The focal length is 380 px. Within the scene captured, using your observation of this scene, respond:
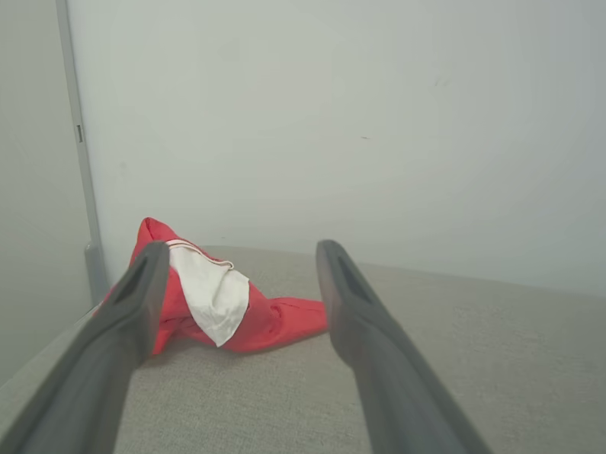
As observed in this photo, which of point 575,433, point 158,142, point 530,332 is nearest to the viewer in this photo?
point 575,433

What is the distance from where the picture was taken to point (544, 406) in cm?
30.9

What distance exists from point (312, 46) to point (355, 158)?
0.204 metres

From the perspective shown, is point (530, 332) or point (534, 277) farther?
point (534, 277)

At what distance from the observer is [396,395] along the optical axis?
63 millimetres

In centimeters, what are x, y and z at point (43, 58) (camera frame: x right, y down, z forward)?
(-48.9, -32.2, 63.9)

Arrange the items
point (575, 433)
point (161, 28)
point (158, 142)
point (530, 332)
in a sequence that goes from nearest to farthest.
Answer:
point (575, 433) → point (530, 332) → point (161, 28) → point (158, 142)

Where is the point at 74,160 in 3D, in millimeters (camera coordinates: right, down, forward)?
(-496, -146, 752)

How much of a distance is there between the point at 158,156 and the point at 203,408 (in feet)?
1.963

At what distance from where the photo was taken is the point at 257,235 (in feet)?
2.527

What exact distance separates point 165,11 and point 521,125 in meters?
0.633

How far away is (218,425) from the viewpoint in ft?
0.907

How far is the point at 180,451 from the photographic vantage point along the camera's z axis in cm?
25.7

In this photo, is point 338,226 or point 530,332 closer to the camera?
point 530,332

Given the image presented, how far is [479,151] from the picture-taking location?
2.081 ft

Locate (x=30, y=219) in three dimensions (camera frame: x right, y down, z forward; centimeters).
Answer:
(-53.5, -1.6, 66.5)

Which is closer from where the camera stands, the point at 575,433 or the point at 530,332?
the point at 575,433

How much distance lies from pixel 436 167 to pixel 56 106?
0.731 meters

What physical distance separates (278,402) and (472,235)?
1.669 feet

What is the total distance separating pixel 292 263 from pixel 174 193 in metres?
0.376

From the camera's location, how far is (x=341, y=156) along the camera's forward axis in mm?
681

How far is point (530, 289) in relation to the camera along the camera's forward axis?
1.610 ft

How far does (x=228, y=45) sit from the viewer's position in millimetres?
652
